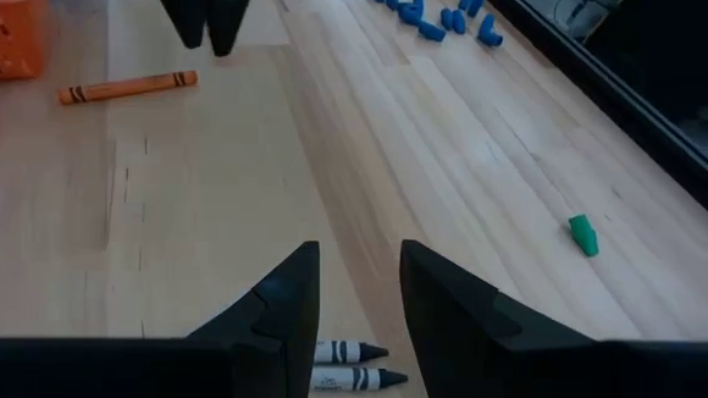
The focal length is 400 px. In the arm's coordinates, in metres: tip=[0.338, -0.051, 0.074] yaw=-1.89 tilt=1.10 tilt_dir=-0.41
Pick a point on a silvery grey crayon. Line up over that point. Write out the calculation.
Silvery grey crayon: at (332, 379)
Where the gripper would land: (312, 358)
Gap right in the image ≈ 0.008 m
Gap up in the image ≈ -0.009 m
Image right, in the arm's axes = (cos(yaw), sin(yaw)) = (cos(-1.89), sin(-1.89)) = (-0.314, -0.949)
Image up, in the arm's axes = (-sin(yaw), cos(yaw)) = (0.949, -0.314)
Move = gap right × image right + gap up × image up = 0.008 × (-0.314, -0.949) + (-0.009) × (0.949, -0.314) = (-0.011, -0.005) m
New position = tip + move = (0.338, -0.051) + (-0.011, -0.005) = (0.327, -0.056) m
Distance to move = √((-0.011)² + (-0.005)²) = 0.012 m
Lined up before moving (within 0.02 m)? 0.012 < 0.02, so yes
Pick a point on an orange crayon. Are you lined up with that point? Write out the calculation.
Orange crayon: at (82, 94)
Where the gripper would land: (312, 358)
Gap right in the image ≈ -0.144 m
Gap up in the image ≈ 0.140 m
Image right, in the arm's axes = (cos(yaw), sin(yaw)) = (cos(-1.89), sin(-1.89)) = (-0.314, -0.949)
Image up, in the arm's axes = (-sin(yaw), cos(yaw)) = (0.949, -0.314)
Move = gap right × image right + gap up × image up = -0.144 × (-0.314, -0.949) + 0.140 × (0.949, -0.314) = (0.178, 0.093) m
New position = tip + move = (0.338, -0.051) + (0.178, 0.093) = (0.516, 0.042) m
Distance to move = √(0.178² + 0.093²) = 0.201 m
Lined up (within 0.02 m)? 0.201 ≥ 0.02, so no
